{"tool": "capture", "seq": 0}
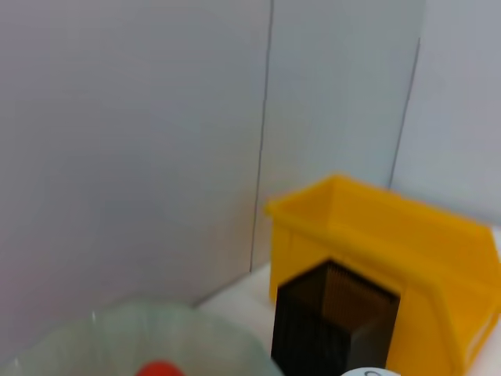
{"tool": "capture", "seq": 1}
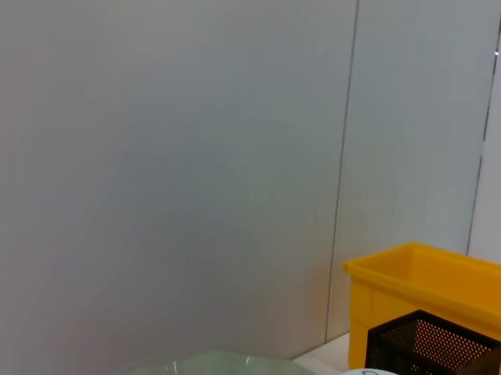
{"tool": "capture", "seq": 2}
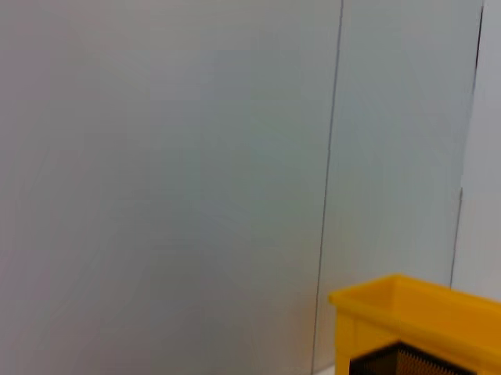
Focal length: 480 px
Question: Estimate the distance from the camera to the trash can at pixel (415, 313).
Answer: Approx. 22.5 inches.

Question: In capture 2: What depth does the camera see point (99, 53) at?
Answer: Approx. 13.1 inches.

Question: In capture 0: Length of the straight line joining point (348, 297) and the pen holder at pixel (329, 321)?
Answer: Approx. 2.6 inches.

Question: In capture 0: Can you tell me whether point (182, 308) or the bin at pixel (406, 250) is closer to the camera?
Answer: Point (182, 308).

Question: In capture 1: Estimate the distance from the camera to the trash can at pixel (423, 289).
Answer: Approx. 17.0 inches.

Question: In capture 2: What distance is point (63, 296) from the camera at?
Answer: Approx. 13.5 inches.

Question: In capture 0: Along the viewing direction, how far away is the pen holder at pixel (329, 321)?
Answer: Approx. 13.8 inches.

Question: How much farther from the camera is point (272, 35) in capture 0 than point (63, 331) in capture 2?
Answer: 4.9 inches.

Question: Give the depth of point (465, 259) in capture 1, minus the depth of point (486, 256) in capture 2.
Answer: -11.2 inches.

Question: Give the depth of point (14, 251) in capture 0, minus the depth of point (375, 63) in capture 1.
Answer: -7.6 inches.

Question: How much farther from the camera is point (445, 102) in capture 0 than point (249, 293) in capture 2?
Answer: 11.9 inches.

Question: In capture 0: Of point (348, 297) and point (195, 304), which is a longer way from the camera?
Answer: Point (195, 304).

